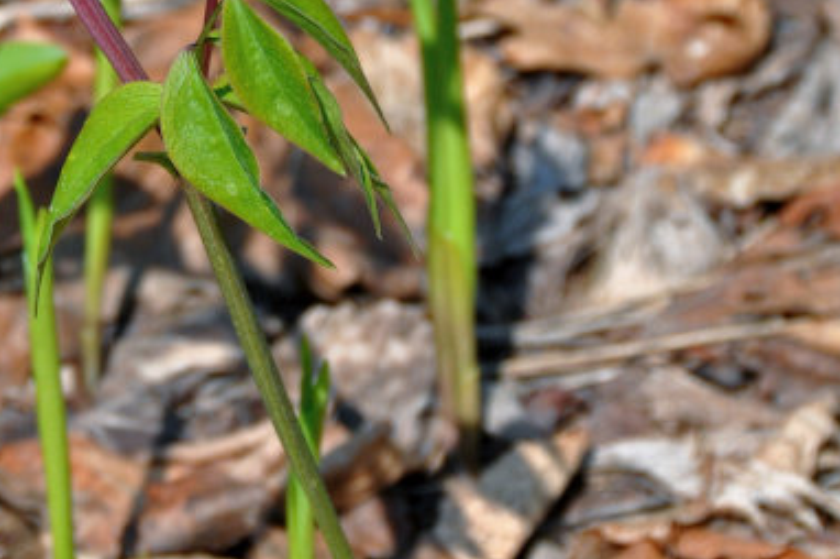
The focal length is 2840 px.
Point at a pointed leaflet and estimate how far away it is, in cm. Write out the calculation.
Position in the image: (218, 155)
Edge pixels: (166, 78), (313, 262)
Apparent size = sqrt((313 - 166)^2 + (262 - 78)^2) = 236 px
Physical size ≈ 2.6 cm
Distance = focal length * physical size / apparent size = 2840 * 2.6 / 236 = 31.3 cm
